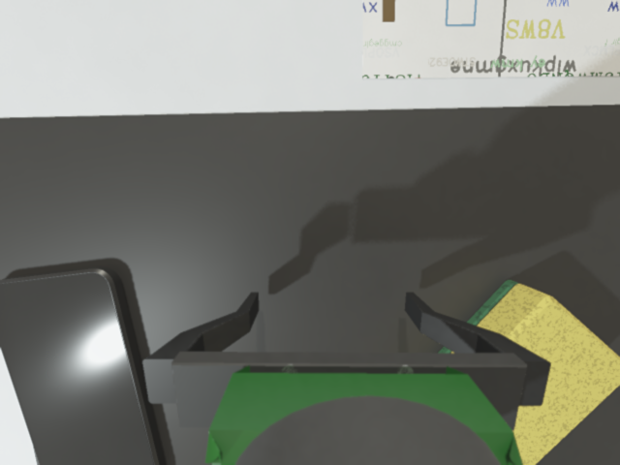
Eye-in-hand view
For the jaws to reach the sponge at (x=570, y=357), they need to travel 12.2 centimetres right, 2.4 centimetres down and 1.3 centimetres back.
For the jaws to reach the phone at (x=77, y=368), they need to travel 14.4 centimetres left, 4.0 centimetres down and 0.6 centimetres back.
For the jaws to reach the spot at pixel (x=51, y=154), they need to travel 14.9 centimetres left, 7.9 centimetres up and 0.9 centimetres forward.
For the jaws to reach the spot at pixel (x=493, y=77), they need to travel 8.6 centimetres right, 11.9 centimetres up and 2.2 centimetres forward.
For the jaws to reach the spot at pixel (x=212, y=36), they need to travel 6.2 centimetres left, 13.7 centimetres up and 1.7 centimetres forward.
